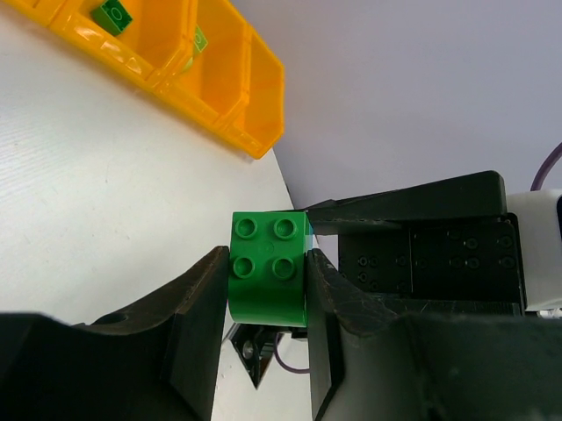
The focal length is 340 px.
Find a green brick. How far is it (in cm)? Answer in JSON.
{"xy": [270, 280], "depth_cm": 13.6}
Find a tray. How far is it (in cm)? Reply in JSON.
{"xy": [262, 88], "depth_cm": 62.2}
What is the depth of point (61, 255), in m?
0.327
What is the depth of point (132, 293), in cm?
39.0
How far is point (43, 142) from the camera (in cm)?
32.2
